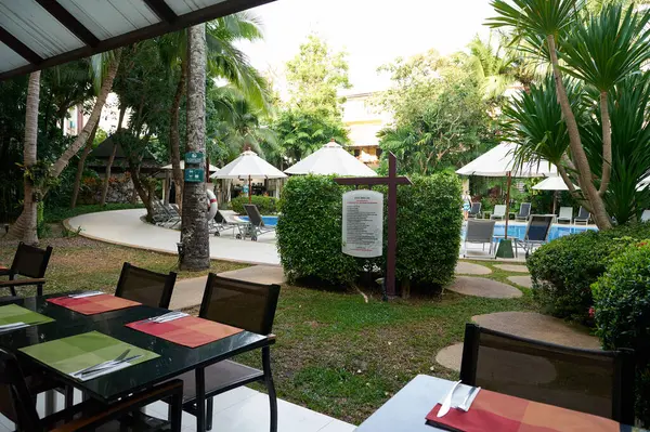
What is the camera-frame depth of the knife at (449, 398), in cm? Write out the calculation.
Edge pixels: (456, 381), (440, 417)
Real span across the line of sight ~ 13.4 cm
Apparent span = sqrt((456 - 440)**2 + (417 - 381)**2) = 39 px
Focal length ~ 450 px
Depth = focal length * real span / apparent span = 450 * 13.4 / 39 = 154.6 cm
